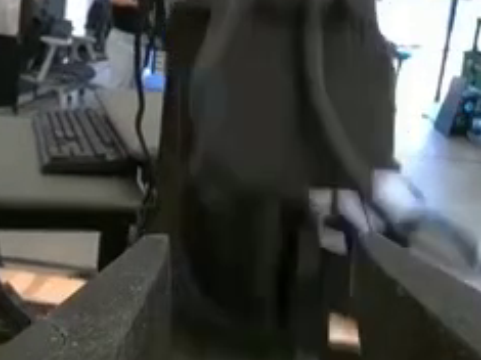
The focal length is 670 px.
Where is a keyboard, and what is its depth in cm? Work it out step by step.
Pixel: (80, 148)
Endpoints: (37, 141), (121, 141)
Size in pixels = 121 - 37 = 84 px
Physical size: about 15.5 cm
Distance = focal length * physical size / size in pixels = 670 * 15.5 / 84 = 123.6 cm
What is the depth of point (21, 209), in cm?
98.1
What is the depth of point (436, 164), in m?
5.36
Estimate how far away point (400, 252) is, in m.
0.10
